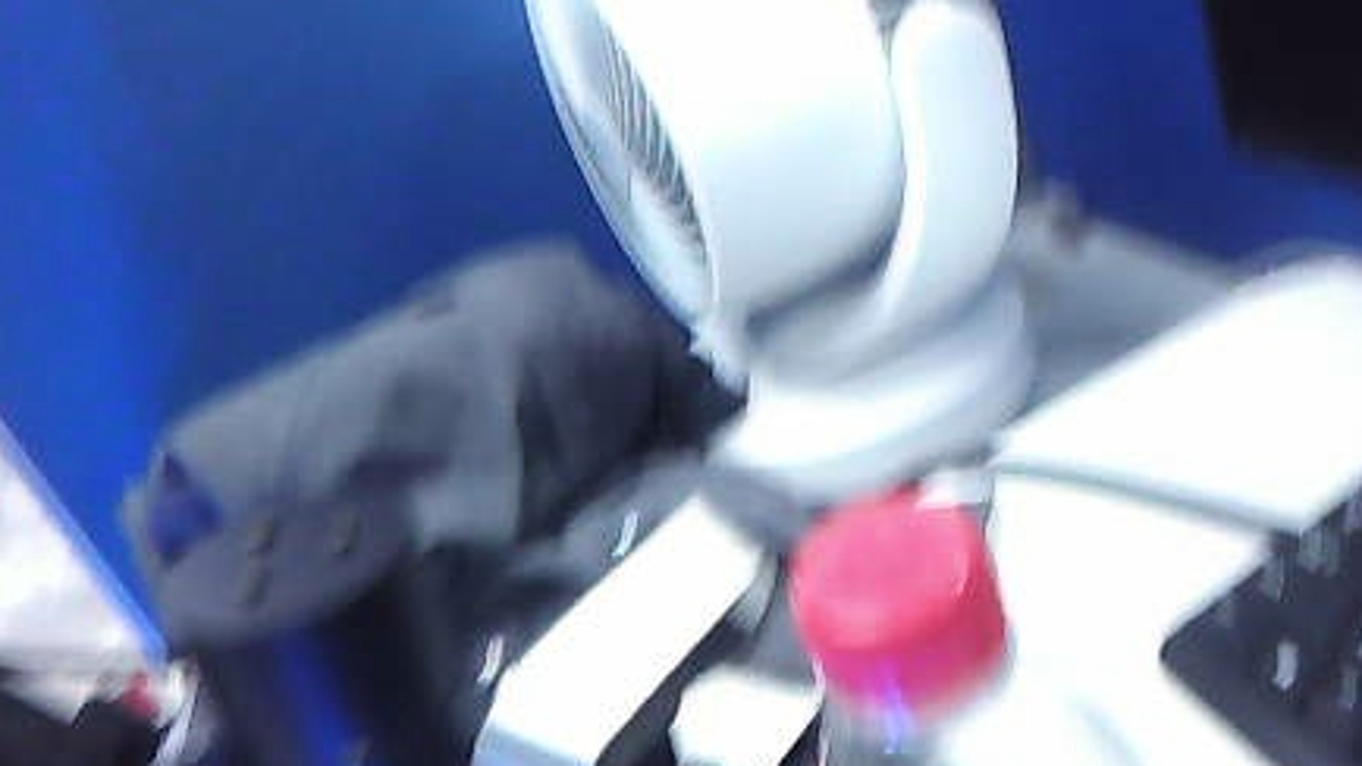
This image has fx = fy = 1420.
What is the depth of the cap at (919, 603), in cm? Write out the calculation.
Actual span: about 3.0 cm
Edge pixels: (797, 634), (998, 584)
Span in pixels = sqrt((998 - 797)^2 + (634 - 584)^2) = 207 px
Distance from the camera = focal length * actual span / span in pixels = 1420 * 3.0 / 207 = 20.6 cm
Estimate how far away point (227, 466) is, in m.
0.545
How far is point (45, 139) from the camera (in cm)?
65.5
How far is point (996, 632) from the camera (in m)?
0.206
